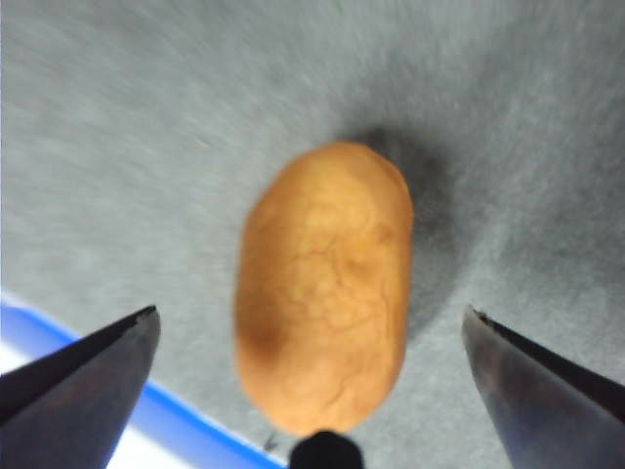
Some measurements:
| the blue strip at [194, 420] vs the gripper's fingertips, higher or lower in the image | lower |
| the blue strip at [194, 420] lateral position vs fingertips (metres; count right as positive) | -0.058 |
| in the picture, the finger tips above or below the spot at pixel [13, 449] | above |
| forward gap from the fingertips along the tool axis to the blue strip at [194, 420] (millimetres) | 53 |
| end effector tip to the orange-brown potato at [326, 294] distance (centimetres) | 1.3 |
